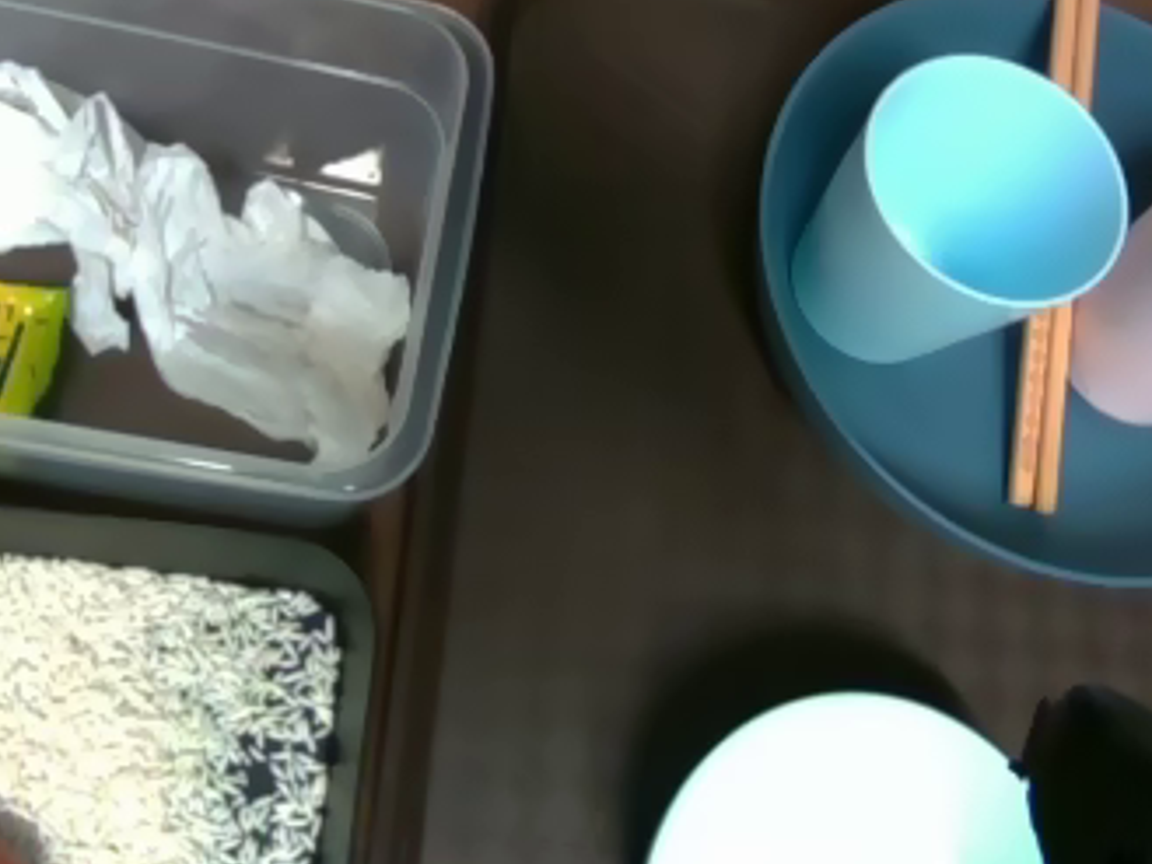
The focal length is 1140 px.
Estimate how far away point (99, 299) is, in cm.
33.8
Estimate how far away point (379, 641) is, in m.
0.331
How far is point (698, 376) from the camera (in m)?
0.374
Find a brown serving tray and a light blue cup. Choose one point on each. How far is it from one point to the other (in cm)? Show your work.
Brown serving tray: pixel (667, 578), depth ~ 35.1 cm
Light blue cup: pixel (961, 239), depth ~ 36.5 cm
Difference across the image ~ 14.4 cm
Depth difference = 36.5 - 35.1 = 1.4 cm
Distance = sqrt(difference across the image**2 + depth difference**2) = sqrt(14.4**2 + 1.4**2) = 14.5 cm
